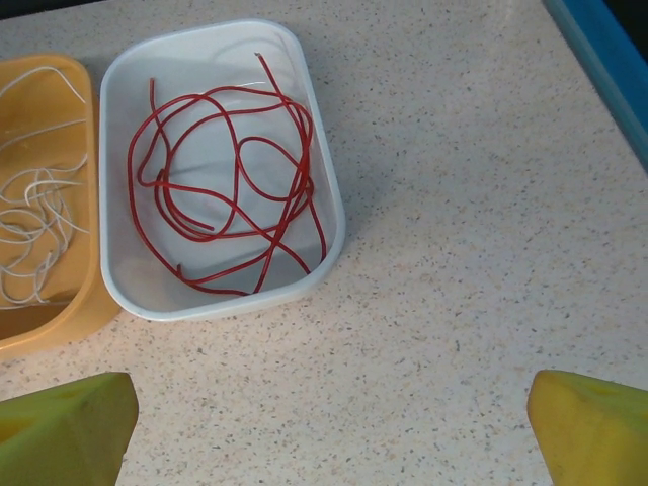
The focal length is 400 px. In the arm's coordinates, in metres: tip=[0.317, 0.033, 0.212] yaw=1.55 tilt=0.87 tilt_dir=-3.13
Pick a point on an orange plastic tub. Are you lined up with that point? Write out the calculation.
Orange plastic tub: at (42, 101)
Going straight down, the gripper lands at: (342, 411)
Offset right in the picture: about -0.265 m
Offset up in the picture: about 0.258 m
Picture right, in the arm's axes = (cos(yaw), sin(yaw)) = (cos(1.55), sin(1.55)) = (0.021, 1.000)
Picture up, in the arm's axes = (-sin(yaw), cos(yaw)) = (-1.000, 0.021)
Move = offset right * picture right + offset up * picture up = -0.265 * (0.021, 1.000) + 0.258 * (-1.000, 0.021) = (-0.264, -0.260) m
Target = tip + move = (0.317, 0.033) + (-0.264, -0.260) = (0.053, -0.227) m
Length of the move = sqrt((-0.264)^2 + (-0.260)^2) = 0.371 m
Lined up (within 0.02 m)? 0.371 >= 0.02, so no
